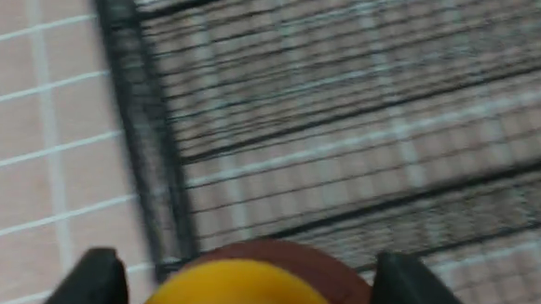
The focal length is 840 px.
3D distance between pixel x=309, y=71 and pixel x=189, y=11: 8.0 centimetres.
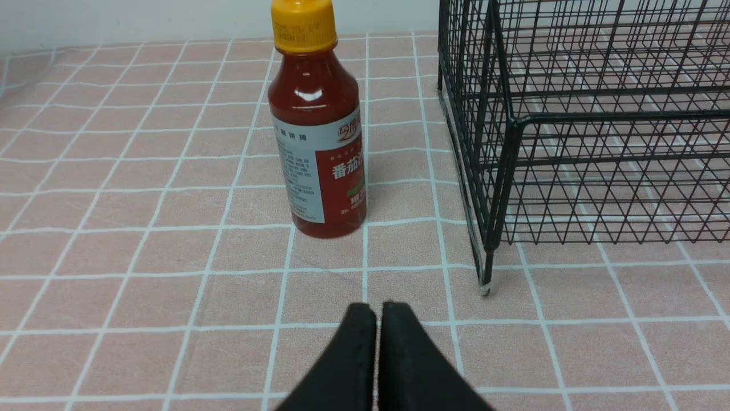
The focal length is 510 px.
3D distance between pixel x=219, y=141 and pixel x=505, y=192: 25.8 centimetres.
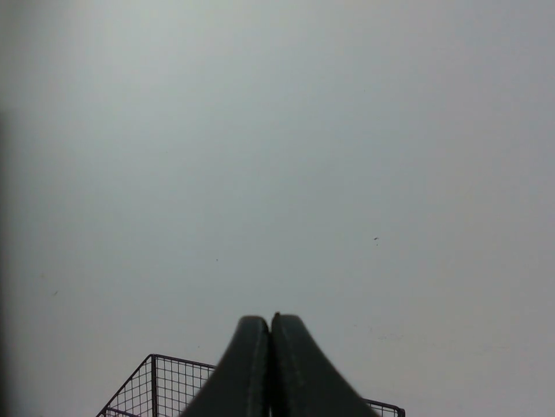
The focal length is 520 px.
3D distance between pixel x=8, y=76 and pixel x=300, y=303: 76.3 centimetres.
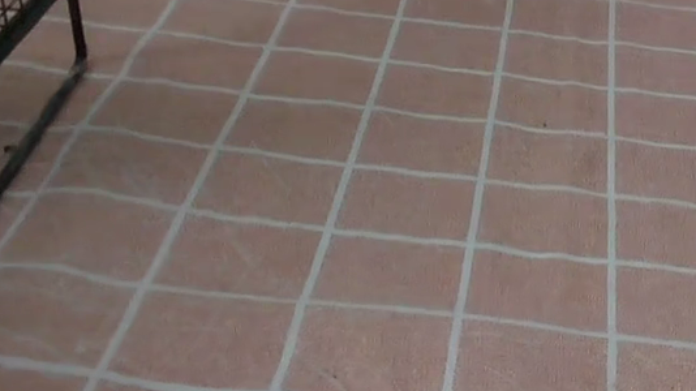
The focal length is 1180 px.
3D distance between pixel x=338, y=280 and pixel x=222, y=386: 5.7 centimetres.
